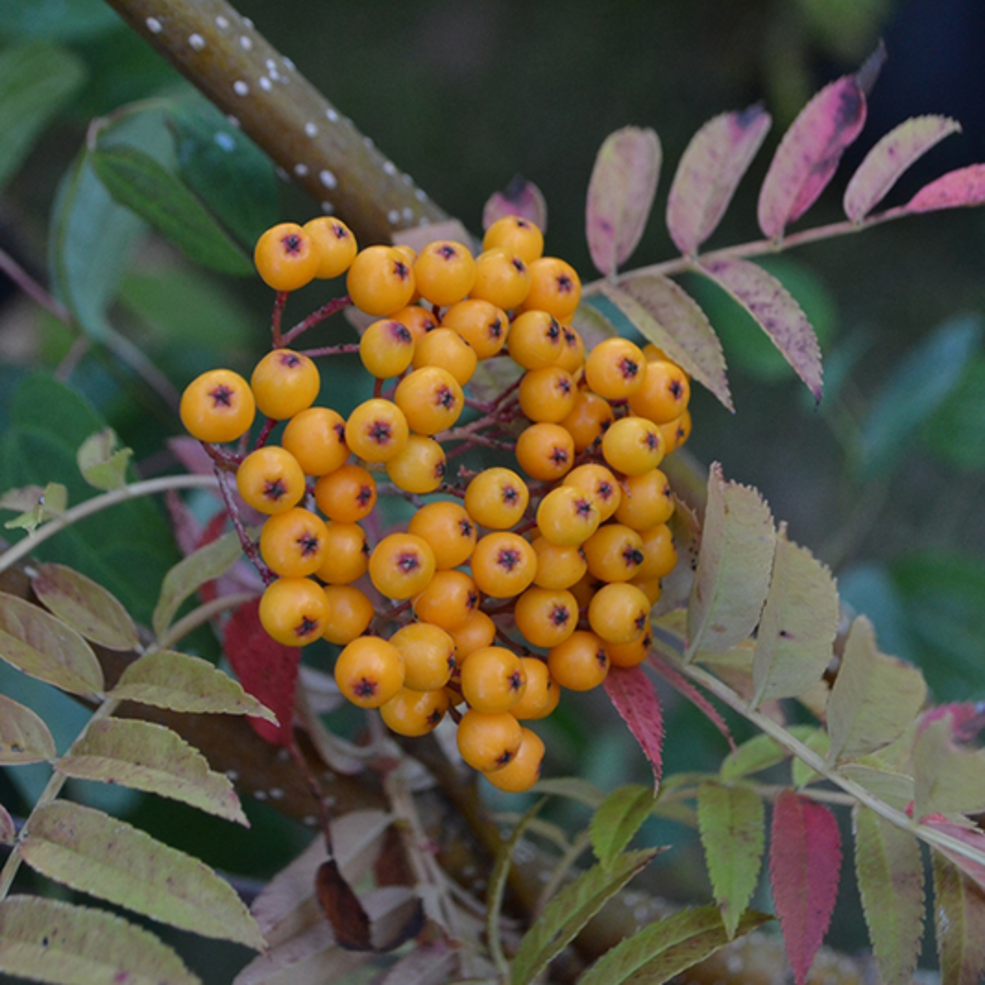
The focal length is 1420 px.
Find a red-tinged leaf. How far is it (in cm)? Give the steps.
Location: (812, 152)
Endpoints: (764, 233), (876, 54)
Span in the image = √((876 - 764)² + (233 - 54)²) = 211 px
Physical span ≈ 3.3 cm
Distance = focal length × physical span / span in the image = 1420 × 3.3 / 211 = 22.2 cm
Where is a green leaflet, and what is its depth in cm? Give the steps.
Location: (133, 873)
Endpoints: (28, 823), (261, 937)
Span in the image = √((261 - 28)² + (937 - 823)²) = 259 px
Physical span ≈ 3.3 cm
Distance = focal length × physical span / span in the image = 1420 × 3.3 / 259 = 18.1 cm
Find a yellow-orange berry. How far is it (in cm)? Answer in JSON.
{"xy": [217, 407], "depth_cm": 18.3}
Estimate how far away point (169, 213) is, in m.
0.25
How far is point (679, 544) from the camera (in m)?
0.21
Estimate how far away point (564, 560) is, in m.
0.19
